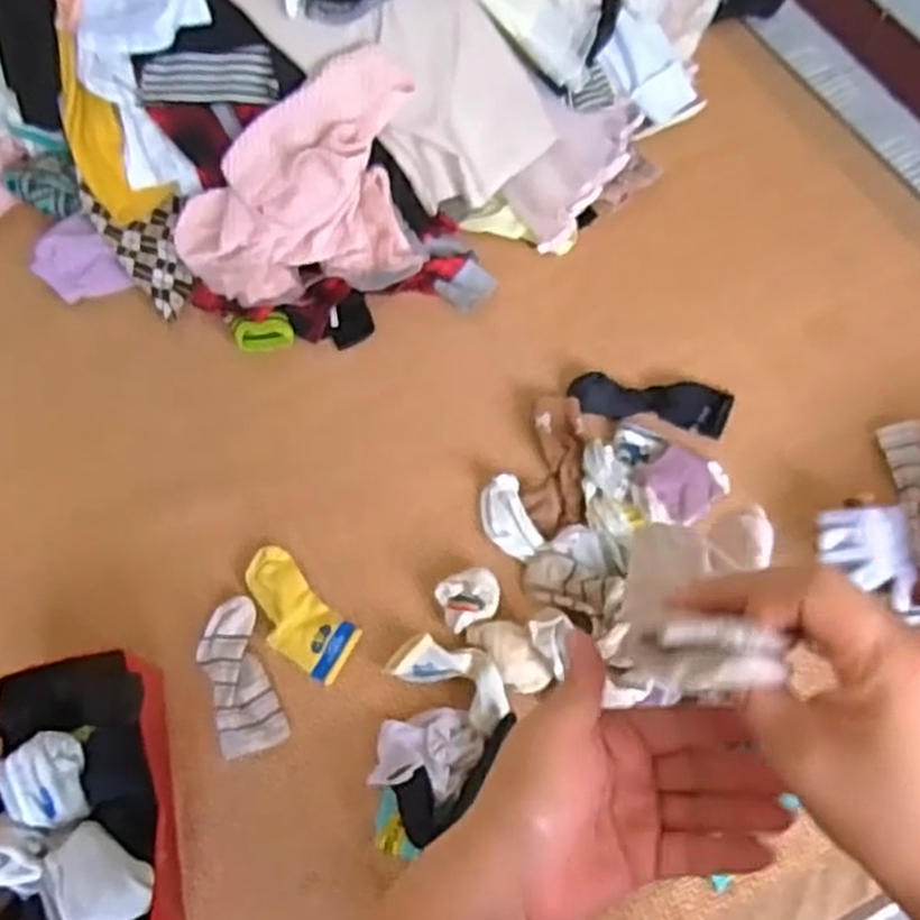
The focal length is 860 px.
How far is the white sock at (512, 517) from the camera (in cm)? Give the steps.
Edge pixels: (490, 479), (525, 561)
Actual size ≈ 9.7 cm
Apparent size = √((525 - 490)² + (561 - 479)²) = 89 px
Distance = focal length · actual size / apparent size = 860 · 9.7 / 89 = 93.7 cm
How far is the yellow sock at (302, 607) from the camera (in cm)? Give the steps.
Edge pixels: (248, 564), (342, 667)
Actual size ≈ 14.7 cm
Apparent size = √((342 - 248)² + (667 - 564)²) = 139 px
Distance = focal length · actual size / apparent size = 860 · 14.7 / 139 = 90.9 cm
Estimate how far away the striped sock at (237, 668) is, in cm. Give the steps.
Edge pixels: (217, 607), (259, 753)
Actual size ≈ 15.4 cm
Apparent size = √((259 - 217)² + (753 - 607)²) = 152 px
Distance = focal length · actual size / apparent size = 860 · 15.4 / 152 = 87.1 cm
